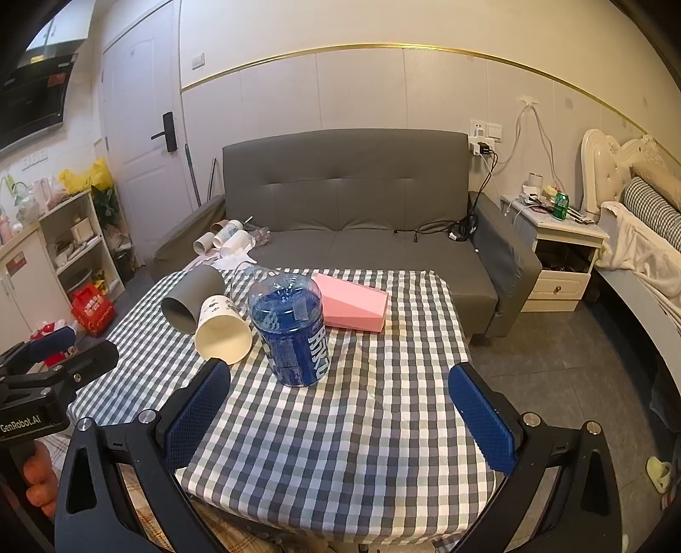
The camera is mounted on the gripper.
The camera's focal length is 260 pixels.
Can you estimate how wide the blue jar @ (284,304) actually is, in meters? About 0.060 meters.
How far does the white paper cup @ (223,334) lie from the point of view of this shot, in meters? It's 0.298 meters away.
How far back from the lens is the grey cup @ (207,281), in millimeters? Around 367 millimeters.
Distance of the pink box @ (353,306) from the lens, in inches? I'd estimate 12.3 inches.
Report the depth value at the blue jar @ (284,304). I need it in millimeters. The blue jar @ (284,304) sits about 227 millimeters away.
